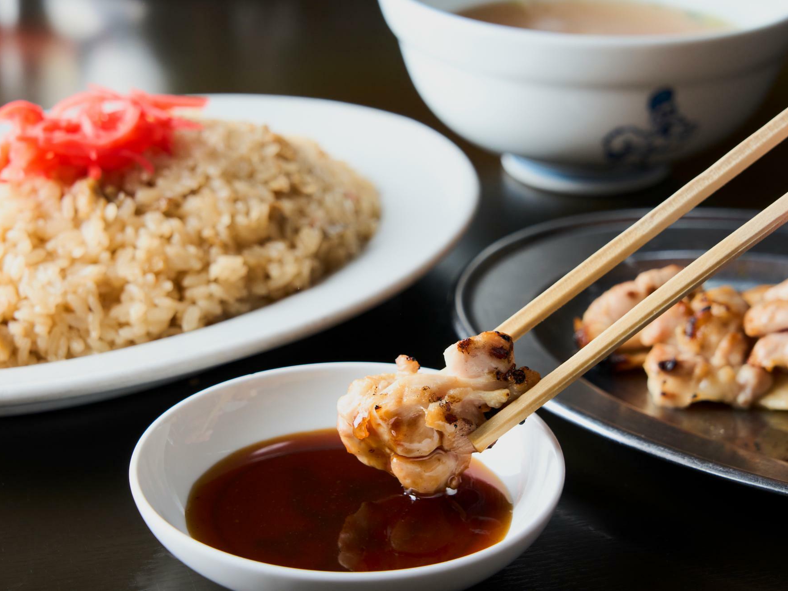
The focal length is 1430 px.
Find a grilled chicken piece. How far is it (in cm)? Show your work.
Position in the image: (431, 410)
Endpoints: (355, 455), (513, 362)
Apparent span = √((513 - 355)² + (455 - 362)²) = 183 px
True span ≈ 3.9 cm
Depth = focal length · true span / apparent span = 1430 · 3.9 / 183 = 30.5 cm
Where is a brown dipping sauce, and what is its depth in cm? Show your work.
Position in the image: (336, 510)
Endpoints: (188, 499), (509, 523)
Apparent span = √((509 - 188)² + (523 - 499)²) = 322 px
True span ≈ 7.0 cm
Depth = focal length · true span / apparent span = 1430 · 7.0 / 322 = 31.1 cm
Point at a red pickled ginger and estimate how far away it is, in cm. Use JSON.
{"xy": [82, 135], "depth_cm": 42.1}
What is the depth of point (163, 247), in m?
0.406
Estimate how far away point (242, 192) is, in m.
0.432
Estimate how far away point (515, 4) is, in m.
0.562
